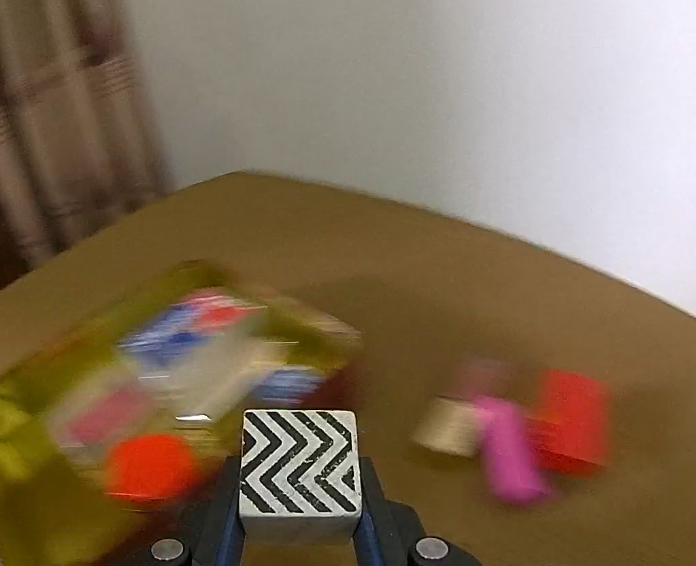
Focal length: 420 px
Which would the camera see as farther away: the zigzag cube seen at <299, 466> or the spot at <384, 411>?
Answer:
spot at <384, 411>
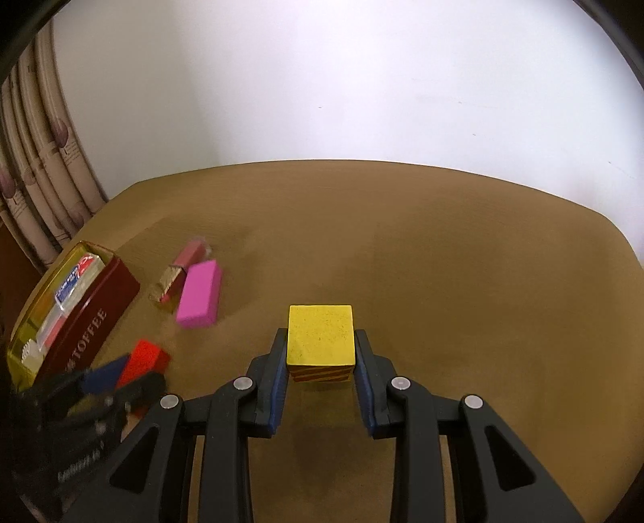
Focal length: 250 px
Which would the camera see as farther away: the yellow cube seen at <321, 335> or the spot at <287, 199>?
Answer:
spot at <287, 199>
